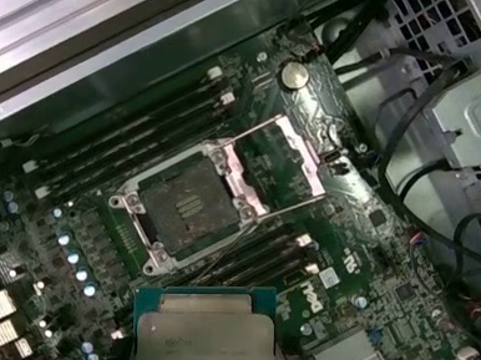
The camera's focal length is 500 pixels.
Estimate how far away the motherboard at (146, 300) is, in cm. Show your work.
True size ≈ 29.5 cm
Edge pixels: (4, 359), (383, 202)
Size in pixels = √((383 - 4)² + (359 - 202)²) = 410 px
Depth = focal length × true size / size in pixels = 500 × 29.5 / 410 = 36.0 cm
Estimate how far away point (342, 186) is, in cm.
36.7
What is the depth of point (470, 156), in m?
0.287
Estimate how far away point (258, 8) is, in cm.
29.3
